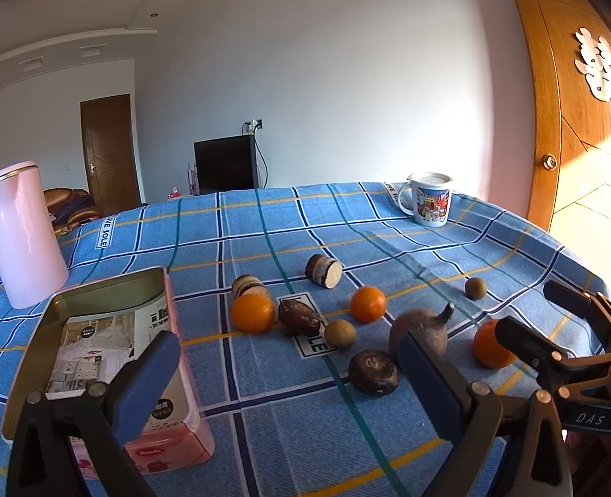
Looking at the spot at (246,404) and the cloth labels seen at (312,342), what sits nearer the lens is the spot at (246,404).
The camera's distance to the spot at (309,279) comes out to 306 mm.
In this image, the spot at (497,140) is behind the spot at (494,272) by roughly 529 mm.
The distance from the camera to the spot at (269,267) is 344 mm.
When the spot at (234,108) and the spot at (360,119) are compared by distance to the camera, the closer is the spot at (360,119).
